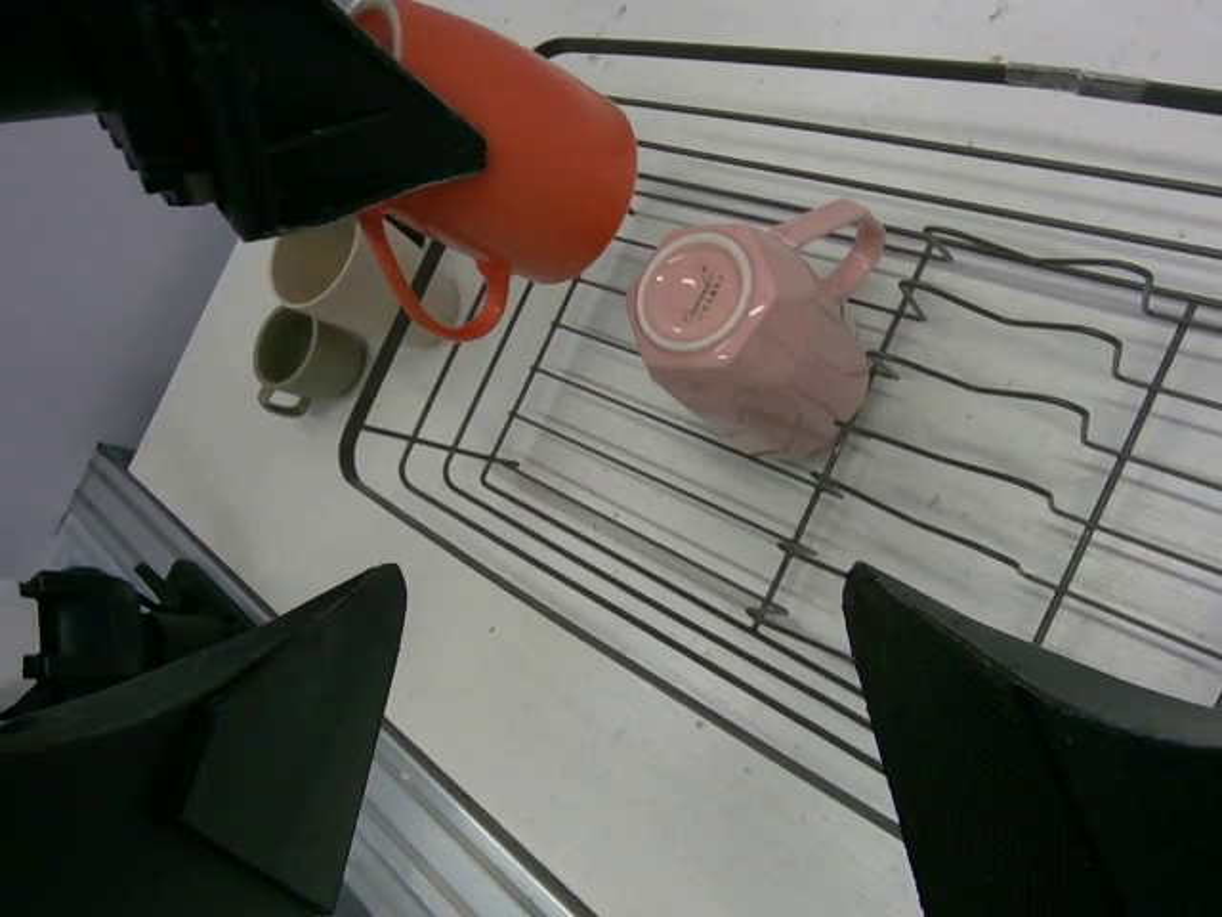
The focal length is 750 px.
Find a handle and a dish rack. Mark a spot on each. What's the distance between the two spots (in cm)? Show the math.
Handle: pixel (493, 272), depth ~ 30.4 cm
Dish rack: pixel (1024, 469), depth ~ 33.3 cm
Difference across the image ~ 24.5 cm
Depth difference = 33.3 - 30.4 = 2.9 cm
Total distance = sqrt(difference across the image**2 + depth difference**2) = sqrt(24.5**2 + 2.9**2) = 24.7 cm
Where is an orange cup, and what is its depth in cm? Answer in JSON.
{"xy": [545, 205], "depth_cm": 27.9}
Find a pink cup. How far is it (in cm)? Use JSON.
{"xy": [749, 335], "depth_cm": 26.7}
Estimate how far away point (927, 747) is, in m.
0.11
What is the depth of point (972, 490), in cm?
34.2
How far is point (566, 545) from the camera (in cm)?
44.3
